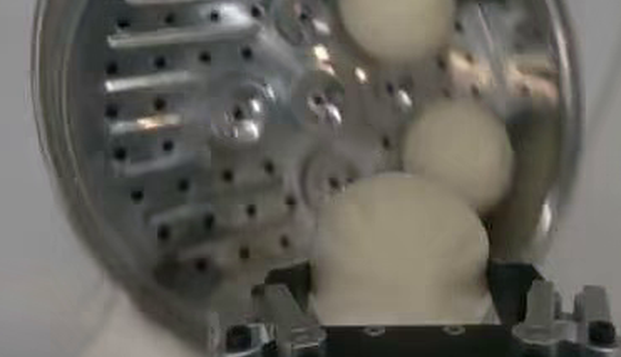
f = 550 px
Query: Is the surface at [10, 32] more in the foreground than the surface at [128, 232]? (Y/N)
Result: N
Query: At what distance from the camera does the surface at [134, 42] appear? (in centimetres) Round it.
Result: 31 centimetres
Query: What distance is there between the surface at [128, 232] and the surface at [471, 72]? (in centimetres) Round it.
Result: 25 centimetres
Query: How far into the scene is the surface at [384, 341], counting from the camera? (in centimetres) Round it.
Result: 16 centimetres
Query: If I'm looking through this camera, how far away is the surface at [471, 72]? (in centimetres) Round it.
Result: 38 centimetres
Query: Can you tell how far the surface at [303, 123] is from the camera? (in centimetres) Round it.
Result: 34 centimetres
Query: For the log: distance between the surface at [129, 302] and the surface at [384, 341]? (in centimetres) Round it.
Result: 14 centimetres
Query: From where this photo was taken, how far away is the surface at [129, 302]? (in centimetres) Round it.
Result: 26 centimetres
